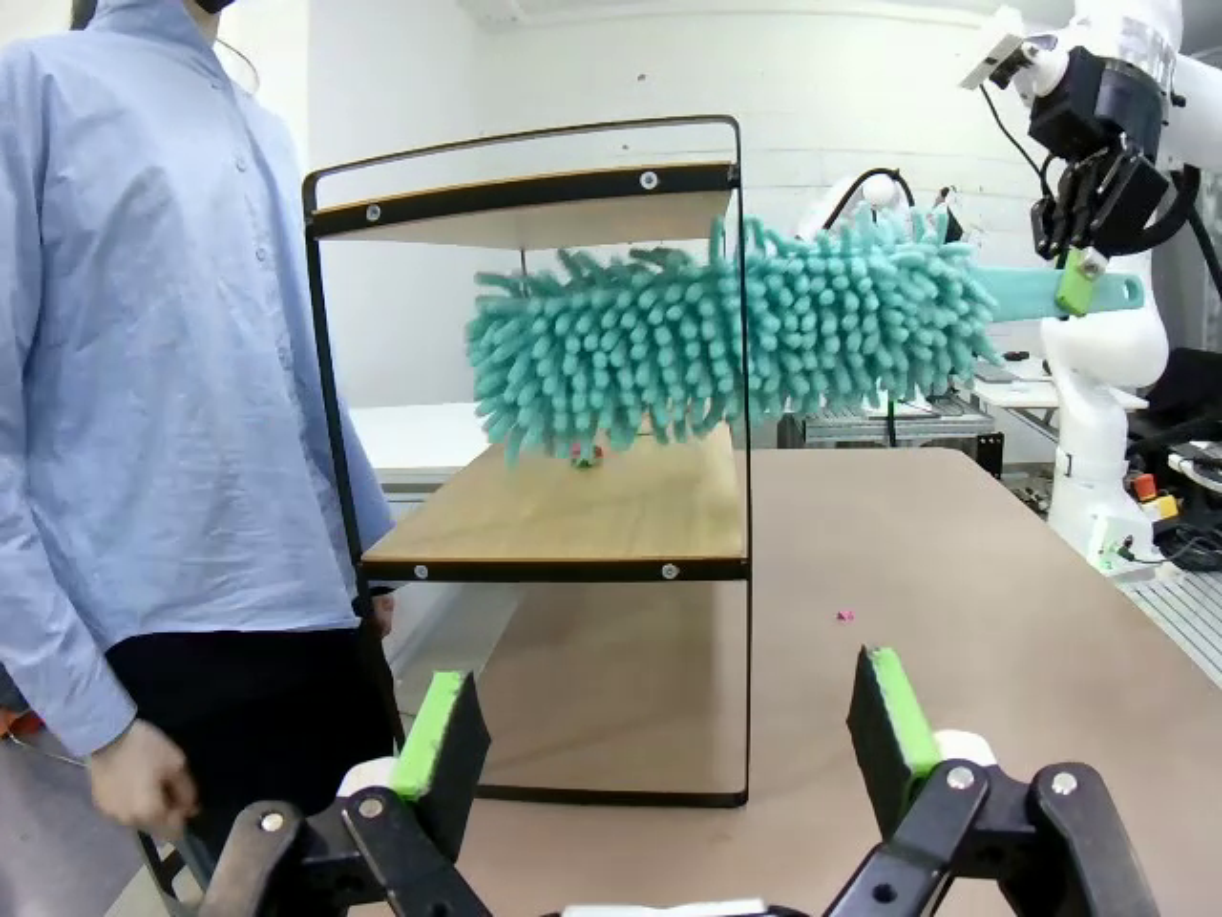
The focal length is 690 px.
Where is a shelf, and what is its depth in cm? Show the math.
Location: (631, 522)
Endpoints: (403, 520), (744, 502)
Apparent size = √((744 - 403)² + (520 - 502)²) = 341 px
Physical size ≈ 20.0 cm
Depth = focal length · physical size / apparent size = 690 · 20.0 / 341 = 40.5 cm
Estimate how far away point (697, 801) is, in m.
0.37
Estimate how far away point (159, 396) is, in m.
0.40
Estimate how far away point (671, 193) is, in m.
0.27
